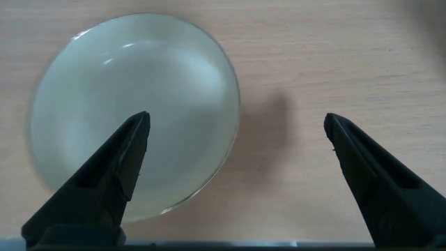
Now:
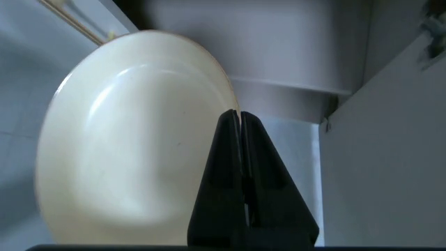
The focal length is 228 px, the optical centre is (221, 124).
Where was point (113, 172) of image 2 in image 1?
out of view
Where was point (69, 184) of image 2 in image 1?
out of view
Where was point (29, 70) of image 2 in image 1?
out of view
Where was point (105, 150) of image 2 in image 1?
out of view
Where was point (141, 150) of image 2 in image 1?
out of view
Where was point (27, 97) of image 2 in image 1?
out of view
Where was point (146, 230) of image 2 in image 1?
out of view
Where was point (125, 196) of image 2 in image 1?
out of view
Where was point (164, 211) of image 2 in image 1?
out of view
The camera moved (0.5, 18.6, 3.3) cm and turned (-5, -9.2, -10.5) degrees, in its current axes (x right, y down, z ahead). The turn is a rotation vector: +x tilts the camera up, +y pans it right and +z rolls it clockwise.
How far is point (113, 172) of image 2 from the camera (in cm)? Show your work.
Same point in image 1: out of view, so can't triangulate
Depth by eye ≈ 19.9 cm
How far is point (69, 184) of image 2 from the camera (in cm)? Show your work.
Same point in image 1: out of view, so can't triangulate
Depth by eye ≈ 18.9 cm
